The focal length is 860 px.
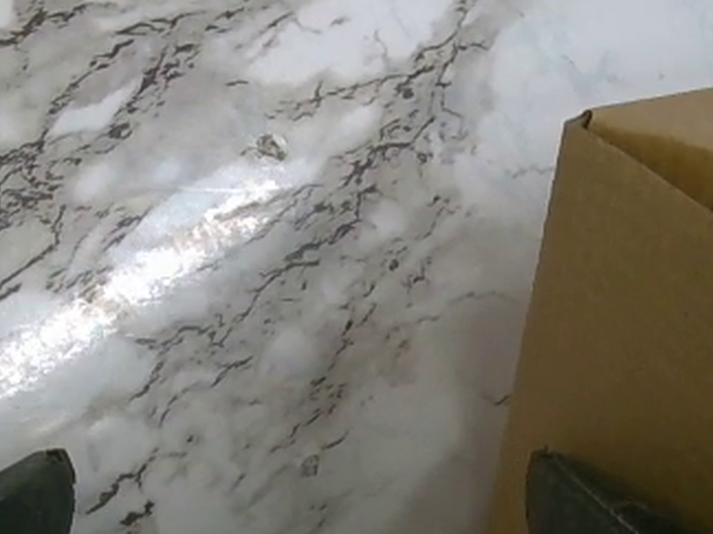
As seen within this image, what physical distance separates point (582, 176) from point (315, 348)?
0.074m

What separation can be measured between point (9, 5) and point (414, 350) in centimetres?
11.0

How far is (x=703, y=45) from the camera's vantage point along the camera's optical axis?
0.915ft

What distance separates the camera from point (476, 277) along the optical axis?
0.210 m

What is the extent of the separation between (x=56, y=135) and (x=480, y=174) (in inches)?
4.04

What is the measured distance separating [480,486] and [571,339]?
0.221 ft

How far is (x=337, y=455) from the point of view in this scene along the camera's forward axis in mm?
179

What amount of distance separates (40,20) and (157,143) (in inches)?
1.28

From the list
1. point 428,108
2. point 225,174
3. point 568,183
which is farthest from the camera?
point 428,108

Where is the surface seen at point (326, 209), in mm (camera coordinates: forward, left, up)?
(196, 7, 12)

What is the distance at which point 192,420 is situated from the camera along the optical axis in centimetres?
16.7

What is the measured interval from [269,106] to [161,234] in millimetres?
41

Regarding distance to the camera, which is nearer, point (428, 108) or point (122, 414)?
point (122, 414)

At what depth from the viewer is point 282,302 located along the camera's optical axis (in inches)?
7.24

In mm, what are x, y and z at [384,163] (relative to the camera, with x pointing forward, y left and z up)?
(207, -6, 24)

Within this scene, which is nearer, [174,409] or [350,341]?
[174,409]

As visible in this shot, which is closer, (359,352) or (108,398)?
(108,398)

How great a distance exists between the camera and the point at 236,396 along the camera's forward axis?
0.567ft

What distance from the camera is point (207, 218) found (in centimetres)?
18.1

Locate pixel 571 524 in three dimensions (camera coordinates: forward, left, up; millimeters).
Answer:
(123, -31, -38)

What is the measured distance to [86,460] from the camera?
15.5 centimetres

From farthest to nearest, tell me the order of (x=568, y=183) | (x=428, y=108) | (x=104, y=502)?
(x=428, y=108), (x=104, y=502), (x=568, y=183)

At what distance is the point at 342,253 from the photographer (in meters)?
0.194
